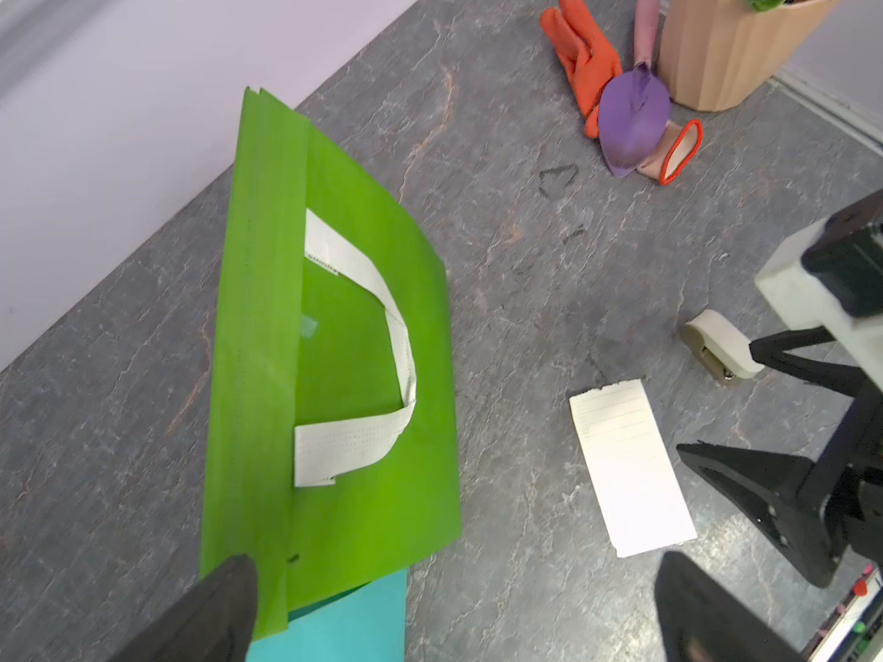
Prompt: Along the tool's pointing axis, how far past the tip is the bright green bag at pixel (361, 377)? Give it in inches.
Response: 5.4

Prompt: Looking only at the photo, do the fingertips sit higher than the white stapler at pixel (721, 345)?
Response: no

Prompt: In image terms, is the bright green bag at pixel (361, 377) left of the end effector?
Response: yes

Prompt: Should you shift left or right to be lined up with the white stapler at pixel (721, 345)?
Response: right

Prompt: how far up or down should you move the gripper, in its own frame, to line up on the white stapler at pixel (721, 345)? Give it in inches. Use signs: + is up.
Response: -2.8

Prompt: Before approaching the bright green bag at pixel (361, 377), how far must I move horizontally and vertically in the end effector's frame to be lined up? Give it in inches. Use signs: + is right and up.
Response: [-1.8, -1.3]

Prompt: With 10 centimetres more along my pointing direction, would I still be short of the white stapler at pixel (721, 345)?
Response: yes

